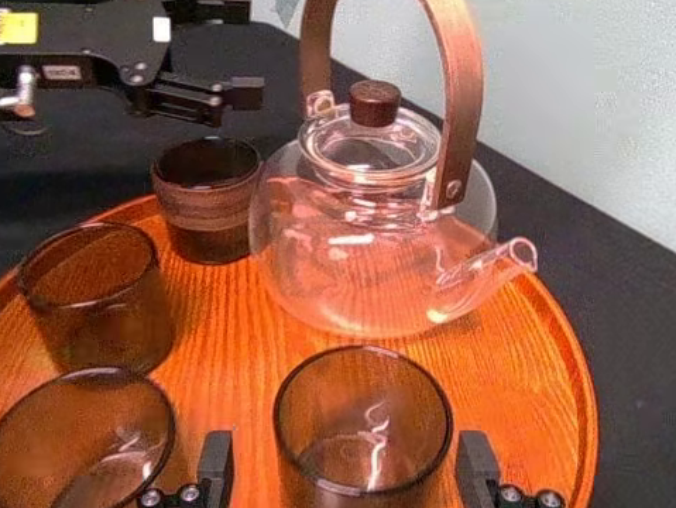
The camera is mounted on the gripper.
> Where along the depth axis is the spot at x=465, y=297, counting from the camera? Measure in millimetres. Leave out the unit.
278
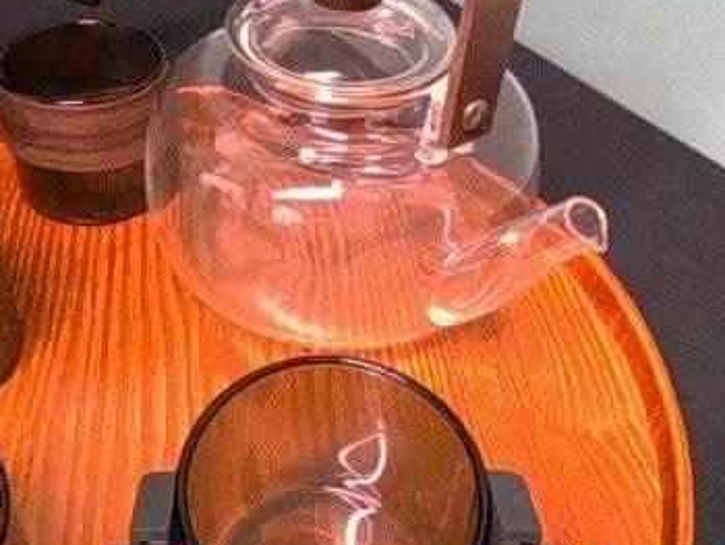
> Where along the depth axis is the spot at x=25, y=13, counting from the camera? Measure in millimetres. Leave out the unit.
484
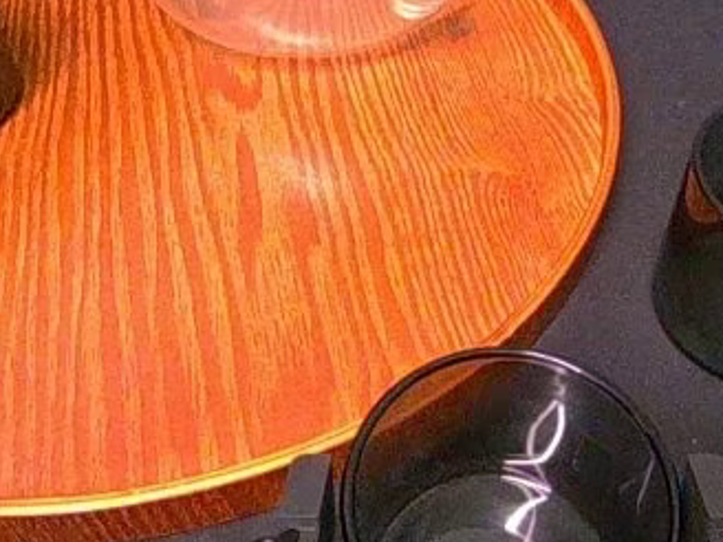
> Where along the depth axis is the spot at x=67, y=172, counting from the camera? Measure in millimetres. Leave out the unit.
312
